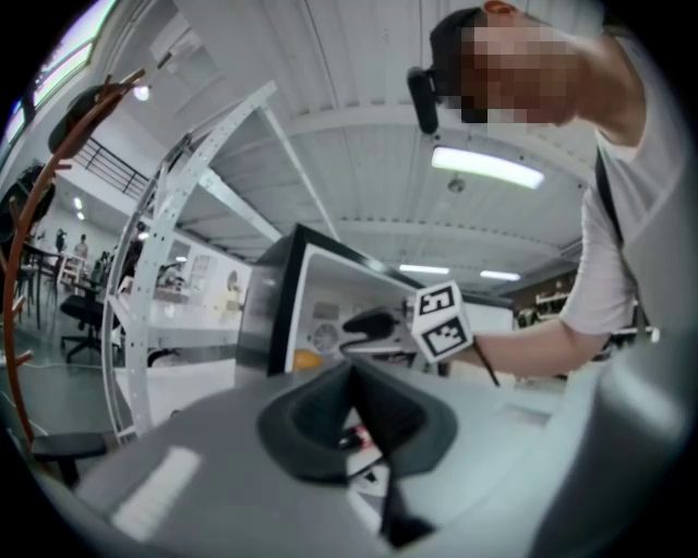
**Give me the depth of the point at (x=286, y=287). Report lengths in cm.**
17.8 centimeters

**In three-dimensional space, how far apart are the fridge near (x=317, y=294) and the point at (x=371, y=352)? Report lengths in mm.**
244 millimeters

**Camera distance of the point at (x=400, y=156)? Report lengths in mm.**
1531 millimeters

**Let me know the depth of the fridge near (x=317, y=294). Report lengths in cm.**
43.4 centimeters

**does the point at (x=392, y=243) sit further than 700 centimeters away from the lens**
No

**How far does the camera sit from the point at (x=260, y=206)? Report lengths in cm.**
110.4 centimeters

